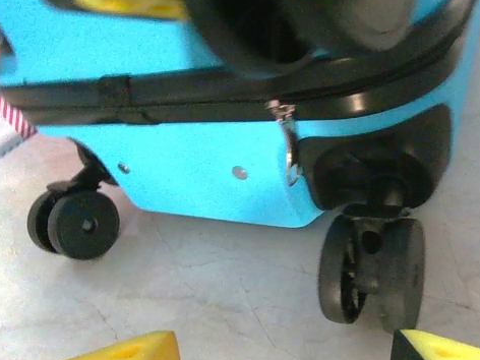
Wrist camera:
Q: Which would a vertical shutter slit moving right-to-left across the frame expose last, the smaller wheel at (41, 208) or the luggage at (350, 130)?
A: The smaller wheel.
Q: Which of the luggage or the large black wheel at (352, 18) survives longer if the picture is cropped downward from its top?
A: The luggage.
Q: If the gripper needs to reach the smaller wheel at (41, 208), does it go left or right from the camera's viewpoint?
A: Left.
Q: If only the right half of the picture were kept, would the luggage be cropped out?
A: No.
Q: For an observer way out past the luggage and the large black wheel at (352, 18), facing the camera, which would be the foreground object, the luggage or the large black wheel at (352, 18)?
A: The luggage.
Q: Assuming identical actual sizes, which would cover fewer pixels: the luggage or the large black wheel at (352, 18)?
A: The luggage.
